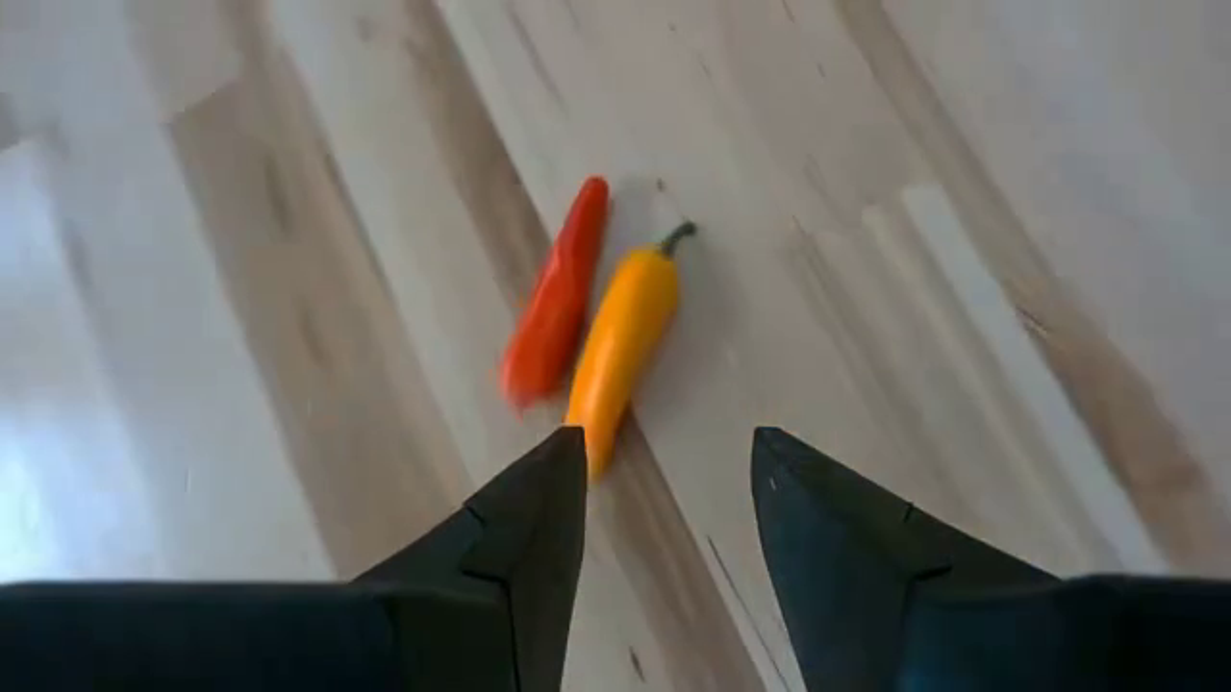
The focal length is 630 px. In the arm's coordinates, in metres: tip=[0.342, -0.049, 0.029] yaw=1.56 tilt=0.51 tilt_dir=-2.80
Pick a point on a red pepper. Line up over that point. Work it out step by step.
Red pepper: pixel (554, 316)
Where the gripper would land: (694, 452)
Offset right in the picture ≈ -0.032 m
Offset up in the picture ≈ 0.033 m
Picture right, in the arm's axes = (cos(yaw), sin(yaw)) = (cos(1.56), sin(1.56)) = (0.011, 1.000)
Picture up, in the arm's axes = (-sin(yaw), cos(yaw)) = (-1.000, 0.011)
Move = offset right × picture right + offset up × picture up = -0.032 × (0.011, 1.000) + 0.033 × (-1.000, 0.011) = (-0.033, -0.032) m
Goal = tip + move = (0.342, -0.049) + (-0.033, -0.032) = (0.309, -0.081) m
Length of the move = √((-0.033)² + (-0.032)²) = 0.046 m
Already lined up (within 0.02 m)? 0.046 ≥ 0.02, so no
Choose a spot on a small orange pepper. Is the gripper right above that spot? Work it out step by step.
Small orange pepper: pixel (620, 346)
Where the gripper would land: (694, 452)
Offset right in the picture ≈ -0.015 m
Offset up in the picture ≈ 0.025 m
Picture right, in the arm's axes = (cos(yaw), sin(yaw)) = (cos(1.56), sin(1.56)) = (0.011, 1.000)
Picture up, in the arm's axes = (-sin(yaw), cos(yaw)) = (-1.000, 0.011)
Move = offset right × picture right + offset up × picture up = -0.015 × (0.011, 1.000) + 0.025 × (-1.000, 0.011) = (-0.025, -0.015) m
Goal = tip + move = (0.342, -0.049) + (-0.025, -0.015) = (0.317, -0.064) m
Length of the move = √((-0.025)² + (-0.015)²) = 0.029 m
Lined up (within 0.02 m)? 0.029 ≥ 0.02, so no
